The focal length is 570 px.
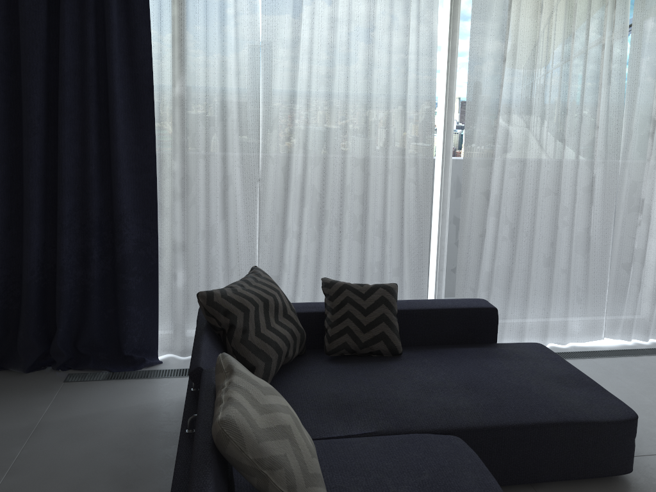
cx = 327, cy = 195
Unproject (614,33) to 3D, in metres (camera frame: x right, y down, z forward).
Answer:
(1.87, -1.06, 3.70)

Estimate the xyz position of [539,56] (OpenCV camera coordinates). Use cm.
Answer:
(136, -90, 364)

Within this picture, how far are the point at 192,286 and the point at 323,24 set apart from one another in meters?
1.79

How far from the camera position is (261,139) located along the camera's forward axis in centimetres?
343

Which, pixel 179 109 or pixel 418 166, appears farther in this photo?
pixel 418 166

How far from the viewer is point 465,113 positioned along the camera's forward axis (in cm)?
381

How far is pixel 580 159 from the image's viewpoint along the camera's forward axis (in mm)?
3783

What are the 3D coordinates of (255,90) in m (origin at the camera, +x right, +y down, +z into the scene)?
(-0.43, -0.63, 3.38)

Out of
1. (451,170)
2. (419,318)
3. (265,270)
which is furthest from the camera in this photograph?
(451,170)

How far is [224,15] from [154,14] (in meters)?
0.41

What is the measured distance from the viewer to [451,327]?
309 cm

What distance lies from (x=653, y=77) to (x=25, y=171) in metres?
3.92

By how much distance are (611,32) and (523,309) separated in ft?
6.21

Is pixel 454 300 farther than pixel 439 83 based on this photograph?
No

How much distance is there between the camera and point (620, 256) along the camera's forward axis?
12.9ft

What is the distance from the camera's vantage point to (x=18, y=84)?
314cm

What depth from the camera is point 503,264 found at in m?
3.77

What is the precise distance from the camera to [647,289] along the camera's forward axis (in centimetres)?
398

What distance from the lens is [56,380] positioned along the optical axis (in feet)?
10.5

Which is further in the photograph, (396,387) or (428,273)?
(428,273)

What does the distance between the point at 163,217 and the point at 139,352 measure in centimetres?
83

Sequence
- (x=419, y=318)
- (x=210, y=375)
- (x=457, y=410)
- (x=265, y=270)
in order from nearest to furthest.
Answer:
(x=210, y=375) → (x=457, y=410) → (x=419, y=318) → (x=265, y=270)

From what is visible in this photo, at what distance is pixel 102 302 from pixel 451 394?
6.88 ft
